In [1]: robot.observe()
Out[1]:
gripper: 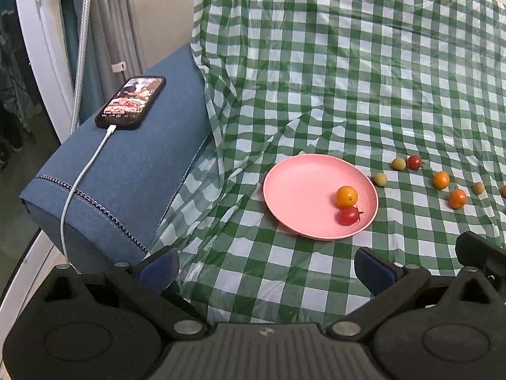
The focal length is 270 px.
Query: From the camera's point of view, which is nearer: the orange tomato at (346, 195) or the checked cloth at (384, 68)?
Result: The orange tomato.
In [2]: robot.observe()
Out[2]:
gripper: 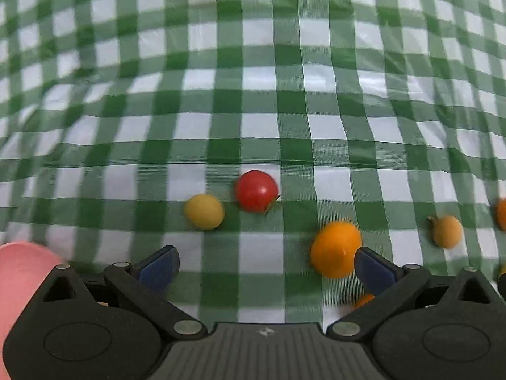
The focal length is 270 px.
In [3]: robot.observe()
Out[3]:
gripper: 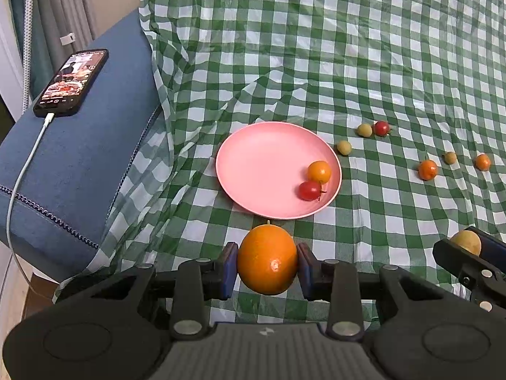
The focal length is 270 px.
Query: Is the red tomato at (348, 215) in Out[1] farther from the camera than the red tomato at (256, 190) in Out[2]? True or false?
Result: True.
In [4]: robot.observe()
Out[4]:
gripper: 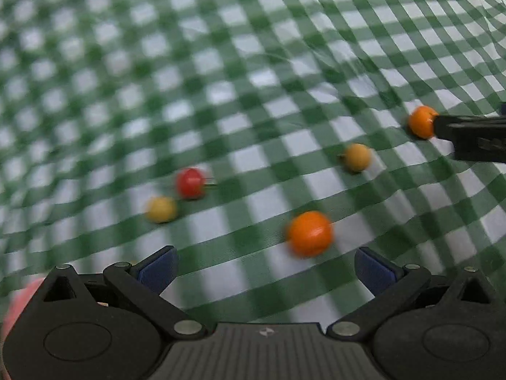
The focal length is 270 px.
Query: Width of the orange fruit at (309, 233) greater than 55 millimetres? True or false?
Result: False.
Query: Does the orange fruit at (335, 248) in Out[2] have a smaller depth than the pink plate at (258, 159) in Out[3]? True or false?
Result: True.
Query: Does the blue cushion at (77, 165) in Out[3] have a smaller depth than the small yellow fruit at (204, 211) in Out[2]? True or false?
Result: False.
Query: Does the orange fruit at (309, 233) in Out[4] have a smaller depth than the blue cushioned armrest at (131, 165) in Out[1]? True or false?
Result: True.
